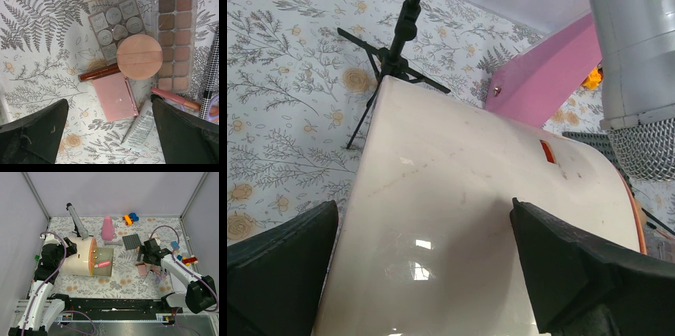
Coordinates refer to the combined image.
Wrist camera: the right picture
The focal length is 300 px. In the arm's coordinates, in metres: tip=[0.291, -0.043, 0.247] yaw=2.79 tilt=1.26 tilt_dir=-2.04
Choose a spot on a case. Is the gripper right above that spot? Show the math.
Case: pixel (448, 182)
Spot straight below the gripper: (426, 209)
Offset right in the image ≈ 0.005 m
Offset up in the image ≈ 0.008 m
Image right, in the arm's axes = (cos(yaw), sin(yaw)) = (cos(2.79), sin(2.79)) = (-0.939, 0.344)
Image up, in the arm's axes = (-sin(yaw), cos(yaw)) = (-0.344, -0.939)
Move = offset right × image right + offset up × image up = 0.005 × (-0.939, 0.344) + 0.008 × (-0.344, -0.939) = (-0.007, -0.006) m
Target = tip + move = (0.291, -0.043) + (-0.007, -0.006) = (0.284, -0.049) m
Length of the move = √((-0.007)² + (-0.006)²) = 0.009 m
Lined up (within 0.02 m)? 0.009 < 0.02, so yes
